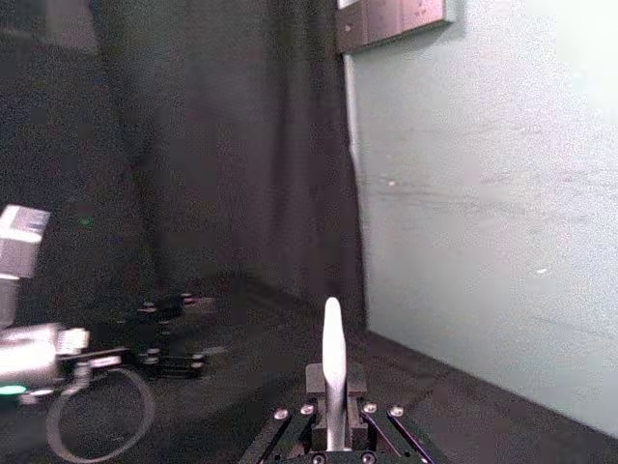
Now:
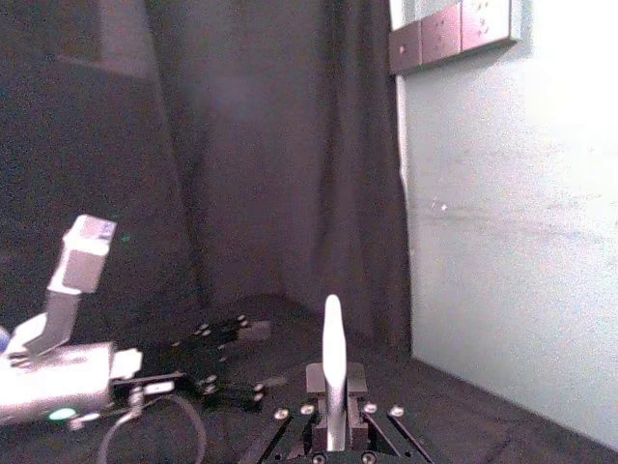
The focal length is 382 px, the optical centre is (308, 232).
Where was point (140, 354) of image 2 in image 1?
[86, 332]
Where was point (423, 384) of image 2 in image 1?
[361, 347]
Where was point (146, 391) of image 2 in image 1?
[93, 364]
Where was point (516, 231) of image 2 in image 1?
[455, 205]
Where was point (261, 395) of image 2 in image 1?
[201, 363]
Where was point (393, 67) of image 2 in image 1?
[340, 45]
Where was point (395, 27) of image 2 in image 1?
[341, 5]
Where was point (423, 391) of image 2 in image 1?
[361, 353]
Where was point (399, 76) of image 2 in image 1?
[346, 55]
